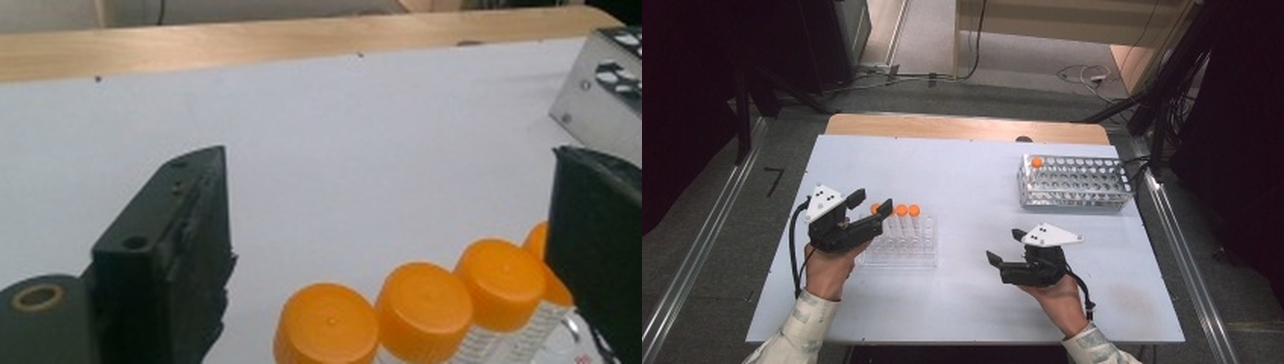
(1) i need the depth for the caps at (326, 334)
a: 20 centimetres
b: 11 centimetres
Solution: b
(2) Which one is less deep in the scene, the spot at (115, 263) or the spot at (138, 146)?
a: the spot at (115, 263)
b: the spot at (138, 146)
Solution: a
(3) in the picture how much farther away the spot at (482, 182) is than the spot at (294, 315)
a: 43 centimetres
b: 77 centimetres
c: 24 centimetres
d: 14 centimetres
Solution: c
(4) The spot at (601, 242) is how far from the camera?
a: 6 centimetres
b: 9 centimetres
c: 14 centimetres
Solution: b
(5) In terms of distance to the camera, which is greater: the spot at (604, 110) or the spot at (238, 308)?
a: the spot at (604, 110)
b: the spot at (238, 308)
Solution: a
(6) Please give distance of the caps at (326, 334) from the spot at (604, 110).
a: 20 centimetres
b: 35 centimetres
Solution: b
